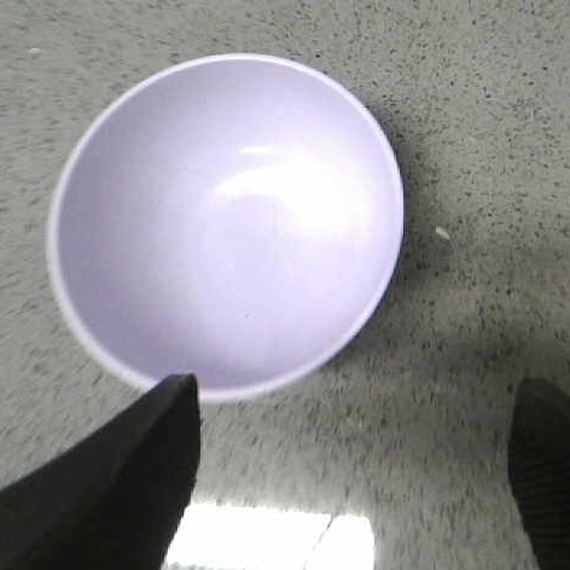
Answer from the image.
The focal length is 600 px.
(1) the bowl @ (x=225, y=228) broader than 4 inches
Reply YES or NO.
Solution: YES
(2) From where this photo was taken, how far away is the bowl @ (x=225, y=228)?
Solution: About 11.0 inches
